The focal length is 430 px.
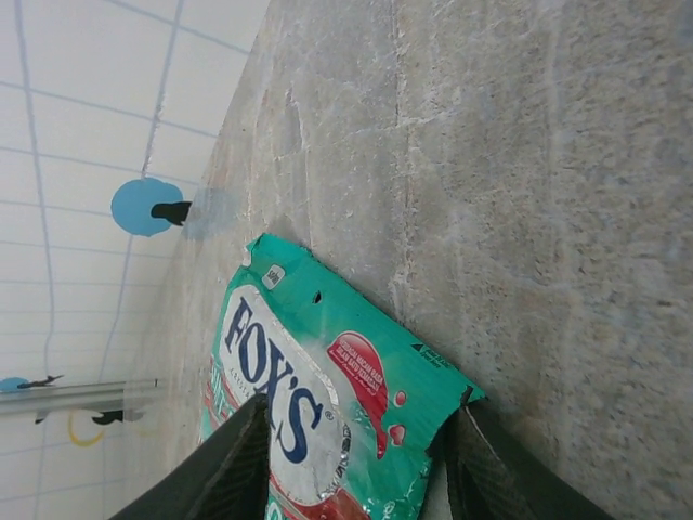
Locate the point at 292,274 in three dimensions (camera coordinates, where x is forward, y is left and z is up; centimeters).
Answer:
(14.4, 2.0, -0.5)

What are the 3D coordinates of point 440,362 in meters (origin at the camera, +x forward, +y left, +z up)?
(0.095, -0.020, -0.023)

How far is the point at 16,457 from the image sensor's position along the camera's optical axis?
698 millimetres

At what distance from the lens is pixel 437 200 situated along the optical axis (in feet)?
0.35

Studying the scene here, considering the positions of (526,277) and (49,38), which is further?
(49,38)

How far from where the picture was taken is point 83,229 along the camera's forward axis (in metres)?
0.39

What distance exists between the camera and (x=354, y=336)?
0.363 feet

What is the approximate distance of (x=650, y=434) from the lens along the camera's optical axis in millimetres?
64

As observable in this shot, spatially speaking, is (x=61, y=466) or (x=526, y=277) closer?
(x=526, y=277)

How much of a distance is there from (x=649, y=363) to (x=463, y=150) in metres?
0.06

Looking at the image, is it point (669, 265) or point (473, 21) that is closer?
point (669, 265)

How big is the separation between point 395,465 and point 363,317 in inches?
1.46

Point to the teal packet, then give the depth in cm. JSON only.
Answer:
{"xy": [325, 368], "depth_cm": 11.2}

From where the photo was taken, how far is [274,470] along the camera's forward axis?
119 mm

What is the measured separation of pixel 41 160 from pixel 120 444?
25.72 inches

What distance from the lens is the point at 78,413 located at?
77.0cm

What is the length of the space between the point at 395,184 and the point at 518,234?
1.74 inches

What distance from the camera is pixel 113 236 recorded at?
0.41m
